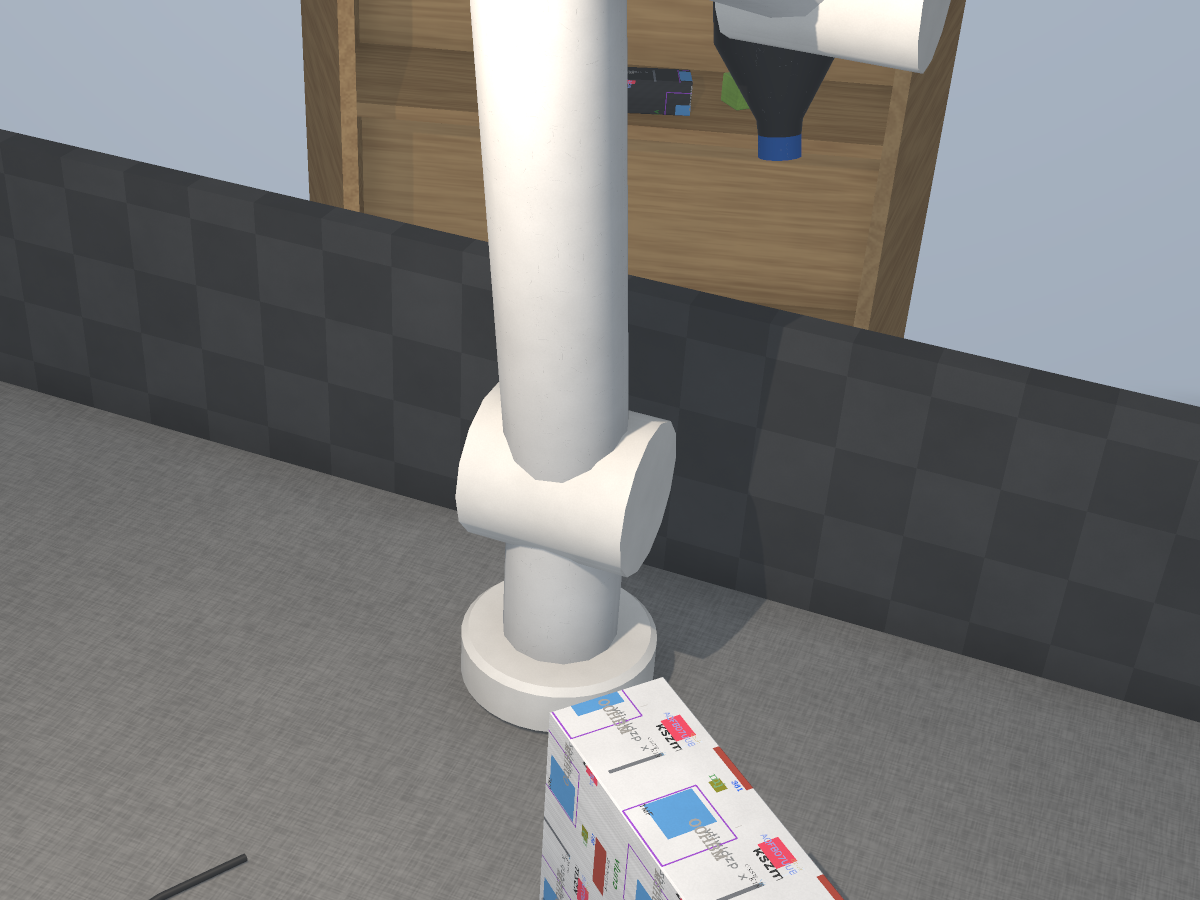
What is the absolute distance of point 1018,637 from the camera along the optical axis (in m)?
1.00

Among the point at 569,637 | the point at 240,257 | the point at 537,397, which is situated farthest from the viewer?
the point at 240,257

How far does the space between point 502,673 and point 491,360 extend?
0.723 feet

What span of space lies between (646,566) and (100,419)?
0.43 metres

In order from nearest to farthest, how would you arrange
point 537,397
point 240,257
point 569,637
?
1. point 537,397
2. point 569,637
3. point 240,257

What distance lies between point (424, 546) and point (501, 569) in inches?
2.25

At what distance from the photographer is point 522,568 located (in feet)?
2.99

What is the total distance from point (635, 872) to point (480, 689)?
295 mm

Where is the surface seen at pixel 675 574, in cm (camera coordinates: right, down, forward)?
(5.0, 8.3, 107.3)

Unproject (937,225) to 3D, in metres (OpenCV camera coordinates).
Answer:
(0.614, -0.408, 2.919)

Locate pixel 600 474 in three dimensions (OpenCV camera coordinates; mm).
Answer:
(0, 13, 856)

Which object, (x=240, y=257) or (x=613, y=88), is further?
(x=240, y=257)

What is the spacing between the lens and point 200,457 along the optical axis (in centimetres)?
115.6

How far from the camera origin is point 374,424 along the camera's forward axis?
110.8 cm

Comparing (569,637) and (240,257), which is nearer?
(569,637)

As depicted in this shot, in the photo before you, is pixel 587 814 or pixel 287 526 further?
pixel 287 526

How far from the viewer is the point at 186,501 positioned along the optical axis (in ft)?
3.64

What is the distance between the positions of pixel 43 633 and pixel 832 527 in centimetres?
49.3

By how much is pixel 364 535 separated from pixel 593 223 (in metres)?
0.41

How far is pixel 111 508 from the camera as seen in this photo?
3.604ft

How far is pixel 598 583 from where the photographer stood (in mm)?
913

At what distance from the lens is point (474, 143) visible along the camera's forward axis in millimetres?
1946

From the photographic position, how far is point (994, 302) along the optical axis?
2994 mm
